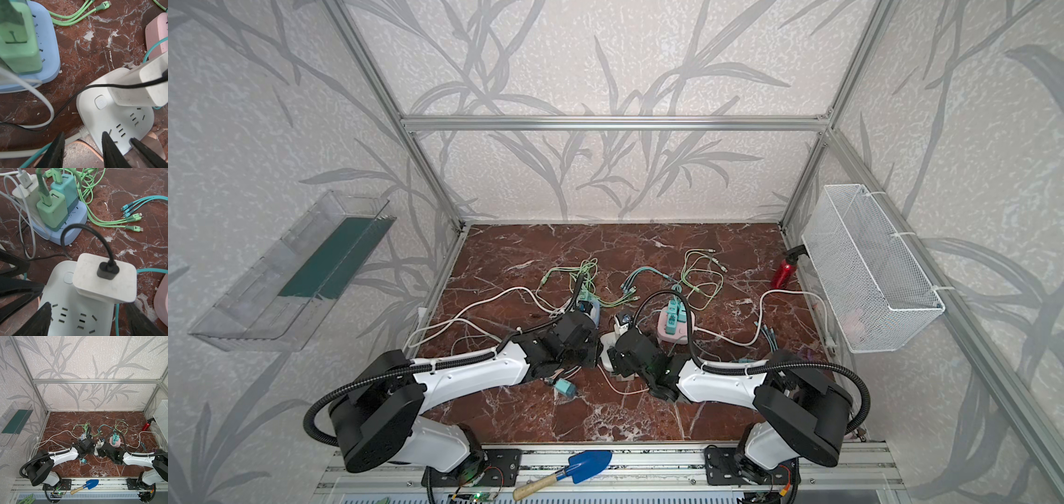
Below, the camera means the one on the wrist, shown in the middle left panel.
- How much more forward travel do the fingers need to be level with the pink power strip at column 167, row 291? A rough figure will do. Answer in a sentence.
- The along-axis distance from the fingertips to the pink power strip at column 167, row 291 works out to 3 cm.
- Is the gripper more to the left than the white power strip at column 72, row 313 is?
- No
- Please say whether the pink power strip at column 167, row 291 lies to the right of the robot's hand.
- Yes
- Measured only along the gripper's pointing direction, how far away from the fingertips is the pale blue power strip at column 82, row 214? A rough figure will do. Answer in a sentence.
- In the gripper's forward direction, the gap from the tips to the pale blue power strip at column 82, row 214 measures 14 cm.
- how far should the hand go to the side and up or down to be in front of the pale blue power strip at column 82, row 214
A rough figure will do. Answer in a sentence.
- Lining the jaws up with the pale blue power strip at column 82, row 214 requires a translation of 1 cm to the left and 6 cm up.
